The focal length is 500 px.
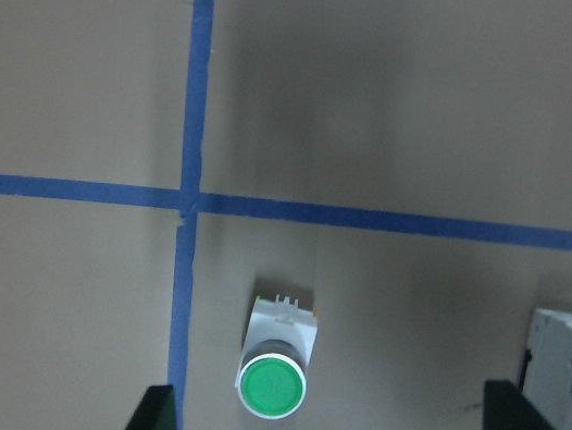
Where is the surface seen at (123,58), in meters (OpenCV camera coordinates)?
(-0.077, -0.074, 0.238)

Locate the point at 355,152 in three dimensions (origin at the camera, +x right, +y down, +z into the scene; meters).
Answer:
(0.033, -0.030, 0.240)

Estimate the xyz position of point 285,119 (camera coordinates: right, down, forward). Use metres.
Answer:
(0.000, -0.046, 0.240)

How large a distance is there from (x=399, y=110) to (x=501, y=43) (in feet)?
0.180

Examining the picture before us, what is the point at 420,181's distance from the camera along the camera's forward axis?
0.242 meters

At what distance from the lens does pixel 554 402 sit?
23.3 centimetres

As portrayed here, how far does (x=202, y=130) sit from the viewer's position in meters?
0.242

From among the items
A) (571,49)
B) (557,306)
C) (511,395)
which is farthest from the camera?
(557,306)

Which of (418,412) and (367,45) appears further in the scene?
(418,412)

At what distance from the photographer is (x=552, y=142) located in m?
0.234

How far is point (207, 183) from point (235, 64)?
58 mm

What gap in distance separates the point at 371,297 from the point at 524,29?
0.475 ft

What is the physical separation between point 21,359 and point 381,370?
187mm

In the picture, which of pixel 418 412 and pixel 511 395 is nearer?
pixel 511 395

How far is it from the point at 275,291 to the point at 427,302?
0.077m

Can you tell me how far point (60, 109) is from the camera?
243mm

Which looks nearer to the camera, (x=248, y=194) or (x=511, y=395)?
(x=511, y=395)

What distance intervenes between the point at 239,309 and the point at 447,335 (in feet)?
0.349

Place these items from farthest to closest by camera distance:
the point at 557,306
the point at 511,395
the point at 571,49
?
the point at 557,306 > the point at 571,49 > the point at 511,395

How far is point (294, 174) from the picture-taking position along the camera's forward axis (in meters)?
0.245

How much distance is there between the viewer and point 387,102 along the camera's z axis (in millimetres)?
235

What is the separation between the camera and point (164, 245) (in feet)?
0.823

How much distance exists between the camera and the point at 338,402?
0.259 meters
